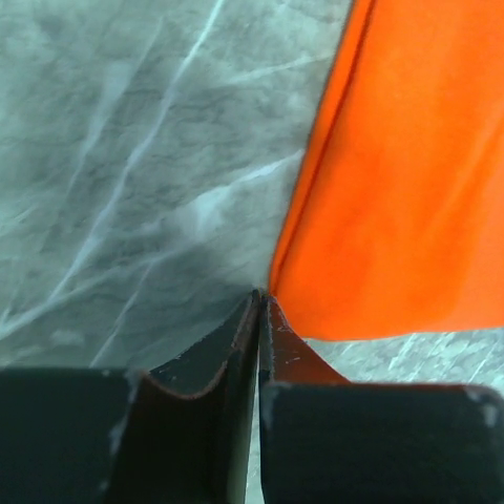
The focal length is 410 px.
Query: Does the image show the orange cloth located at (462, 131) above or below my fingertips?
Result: Above.
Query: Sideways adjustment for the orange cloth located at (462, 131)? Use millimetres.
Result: Right: 82 mm.
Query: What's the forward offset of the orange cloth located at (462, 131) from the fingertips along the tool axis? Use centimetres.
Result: 6.5 cm.
